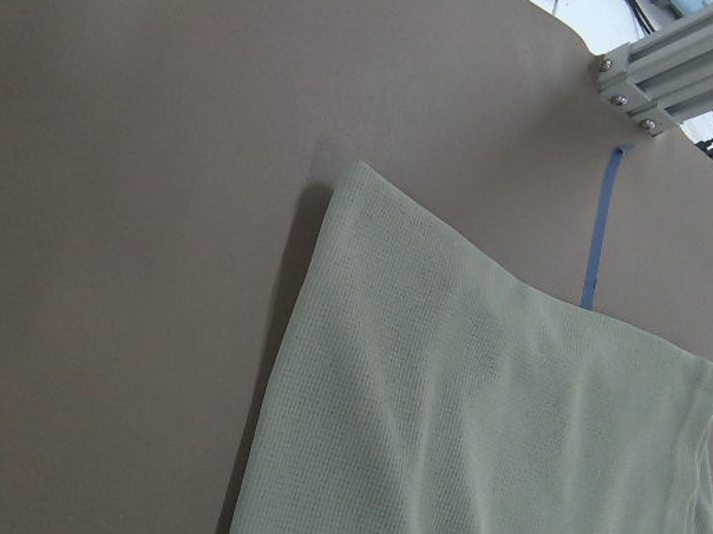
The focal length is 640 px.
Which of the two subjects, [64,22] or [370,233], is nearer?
[64,22]

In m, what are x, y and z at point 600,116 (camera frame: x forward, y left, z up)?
(0.449, -0.169, 0.104)

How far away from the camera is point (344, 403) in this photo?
1.001 ft

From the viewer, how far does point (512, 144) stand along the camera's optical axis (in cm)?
39.9

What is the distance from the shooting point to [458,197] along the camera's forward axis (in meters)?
0.368

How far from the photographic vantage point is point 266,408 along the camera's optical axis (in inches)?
11.19

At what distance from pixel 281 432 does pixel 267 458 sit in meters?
0.013

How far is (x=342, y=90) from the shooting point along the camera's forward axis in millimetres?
337

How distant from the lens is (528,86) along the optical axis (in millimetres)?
415

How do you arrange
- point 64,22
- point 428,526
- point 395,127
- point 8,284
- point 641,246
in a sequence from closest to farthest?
point 8,284 < point 64,22 < point 428,526 < point 395,127 < point 641,246

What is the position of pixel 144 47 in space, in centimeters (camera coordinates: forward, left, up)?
(28.3, 9.4, 9.7)

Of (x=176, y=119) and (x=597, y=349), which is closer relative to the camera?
(x=176, y=119)

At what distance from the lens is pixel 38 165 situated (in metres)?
0.251

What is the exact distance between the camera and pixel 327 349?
1.003 ft

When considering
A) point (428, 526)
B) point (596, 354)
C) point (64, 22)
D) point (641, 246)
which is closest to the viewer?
point (64, 22)

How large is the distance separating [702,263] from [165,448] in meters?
0.414

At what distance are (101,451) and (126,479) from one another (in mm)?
15

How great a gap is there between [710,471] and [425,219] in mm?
283

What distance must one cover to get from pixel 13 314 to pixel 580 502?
31.7 cm

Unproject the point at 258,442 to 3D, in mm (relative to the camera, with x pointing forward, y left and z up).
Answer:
(279, 43, -76)

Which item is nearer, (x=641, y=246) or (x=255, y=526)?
(x=255, y=526)

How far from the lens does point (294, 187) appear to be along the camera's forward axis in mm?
312

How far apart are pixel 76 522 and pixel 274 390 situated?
0.093 m
